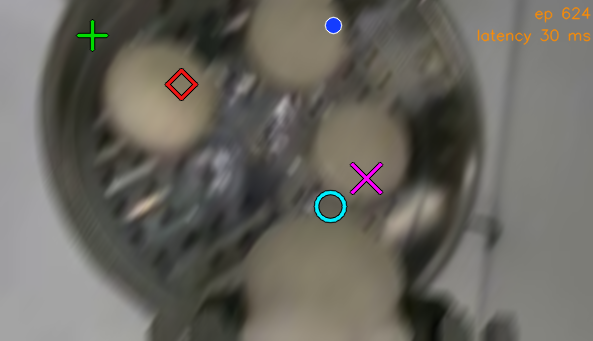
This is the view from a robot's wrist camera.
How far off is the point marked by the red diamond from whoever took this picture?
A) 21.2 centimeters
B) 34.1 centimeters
B)
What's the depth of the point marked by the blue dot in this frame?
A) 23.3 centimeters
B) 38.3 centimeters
B)
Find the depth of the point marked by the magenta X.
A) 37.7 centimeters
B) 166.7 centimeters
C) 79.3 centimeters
A)
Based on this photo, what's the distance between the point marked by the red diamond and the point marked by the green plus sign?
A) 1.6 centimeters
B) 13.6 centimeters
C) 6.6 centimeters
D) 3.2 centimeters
C)
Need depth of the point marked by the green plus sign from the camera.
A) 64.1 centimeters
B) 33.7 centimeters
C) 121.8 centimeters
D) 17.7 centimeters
B)
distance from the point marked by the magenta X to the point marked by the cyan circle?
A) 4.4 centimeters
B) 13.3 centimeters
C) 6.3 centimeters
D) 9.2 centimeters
A)
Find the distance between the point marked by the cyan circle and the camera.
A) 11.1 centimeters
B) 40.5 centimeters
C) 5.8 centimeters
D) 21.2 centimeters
B)
